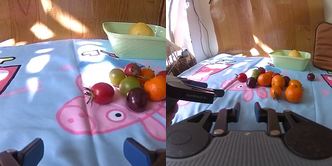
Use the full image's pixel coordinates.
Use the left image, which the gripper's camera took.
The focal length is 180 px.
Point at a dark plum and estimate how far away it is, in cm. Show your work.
Location: (136, 99)
Endpoints: (137, 87), (137, 112)
Size in pixels = 112 - 87 = 25 px
Real size ≈ 3.1 cm
Distance = focal length * real size / size in pixels = 180 * 3.1 / 25 = 22.3 cm
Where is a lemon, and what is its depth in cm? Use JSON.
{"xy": [141, 29], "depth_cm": 39.1}
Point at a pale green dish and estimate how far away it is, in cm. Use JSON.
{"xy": [144, 47], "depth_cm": 33.8}
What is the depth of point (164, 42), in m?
0.32
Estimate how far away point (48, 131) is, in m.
0.19
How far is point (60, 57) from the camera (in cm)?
36.0
